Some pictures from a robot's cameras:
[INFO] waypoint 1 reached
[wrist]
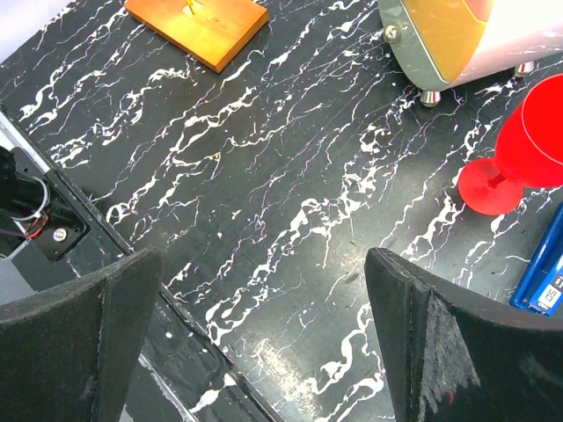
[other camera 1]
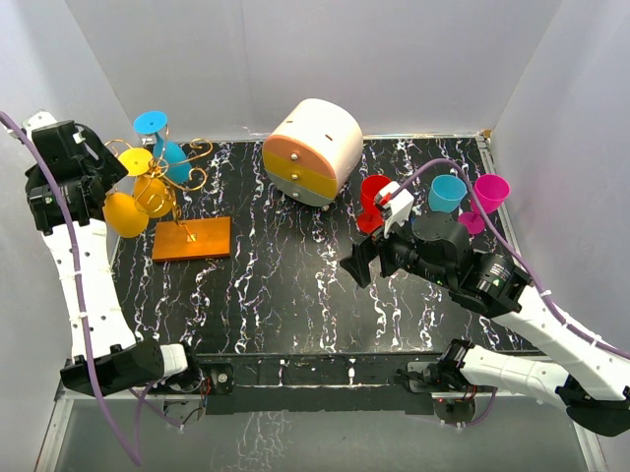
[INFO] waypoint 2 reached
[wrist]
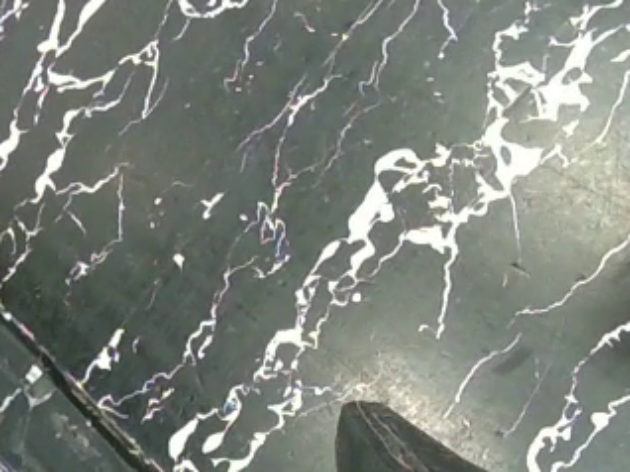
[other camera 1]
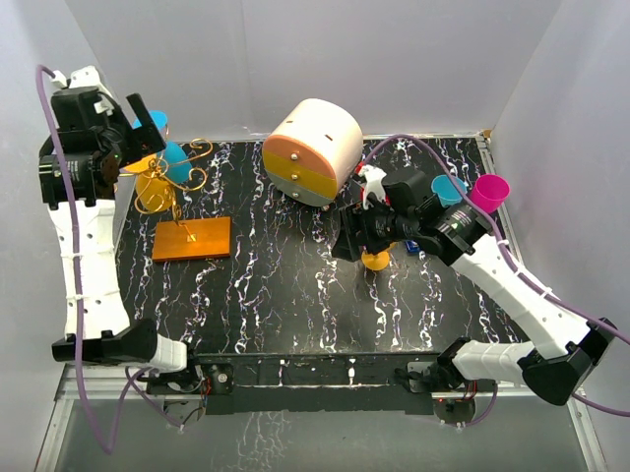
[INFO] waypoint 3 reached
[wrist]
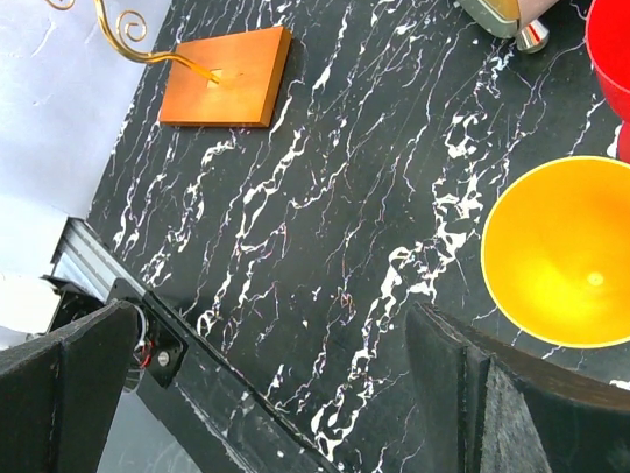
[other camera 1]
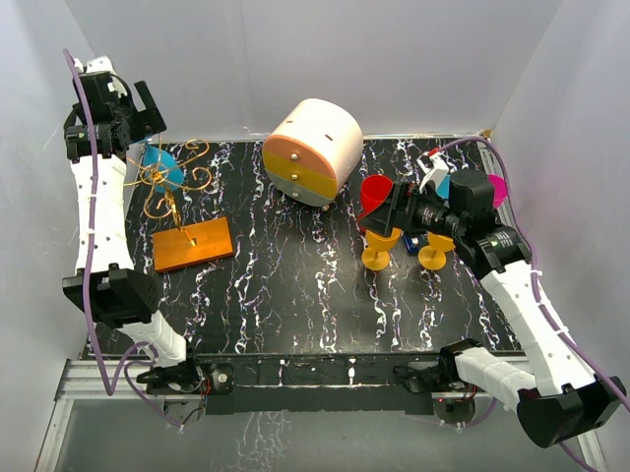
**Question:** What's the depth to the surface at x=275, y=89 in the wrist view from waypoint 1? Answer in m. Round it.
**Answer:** It's 0.50 metres away.

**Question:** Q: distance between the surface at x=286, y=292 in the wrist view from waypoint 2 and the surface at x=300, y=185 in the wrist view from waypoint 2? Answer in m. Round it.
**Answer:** Around 0.05 metres.

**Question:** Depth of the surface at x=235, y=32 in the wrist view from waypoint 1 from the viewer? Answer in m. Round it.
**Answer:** It's 0.51 metres away.

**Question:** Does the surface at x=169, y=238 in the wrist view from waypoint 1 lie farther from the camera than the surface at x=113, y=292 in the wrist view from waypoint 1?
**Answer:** yes

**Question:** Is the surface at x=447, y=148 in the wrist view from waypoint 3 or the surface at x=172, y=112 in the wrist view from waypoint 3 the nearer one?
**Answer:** The surface at x=447, y=148 in the wrist view from waypoint 3, I think.

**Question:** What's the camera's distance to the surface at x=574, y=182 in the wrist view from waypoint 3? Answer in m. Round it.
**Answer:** Depth: 0.23 metres.

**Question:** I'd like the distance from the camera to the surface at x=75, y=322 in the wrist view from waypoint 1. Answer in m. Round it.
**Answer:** Approximately 0.08 metres.

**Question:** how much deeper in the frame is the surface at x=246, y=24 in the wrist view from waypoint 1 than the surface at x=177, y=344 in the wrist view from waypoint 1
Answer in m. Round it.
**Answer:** Estimated 0.09 metres.

